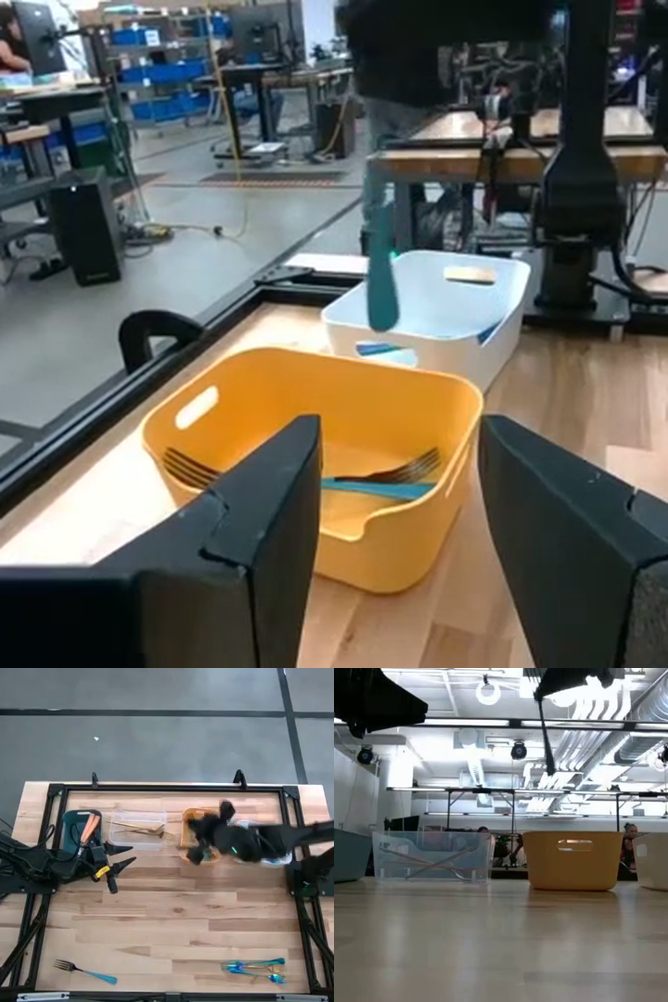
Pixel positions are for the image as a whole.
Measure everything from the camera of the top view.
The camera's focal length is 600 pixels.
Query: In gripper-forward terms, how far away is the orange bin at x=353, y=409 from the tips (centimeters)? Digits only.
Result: 31.3
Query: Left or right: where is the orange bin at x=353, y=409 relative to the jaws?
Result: left
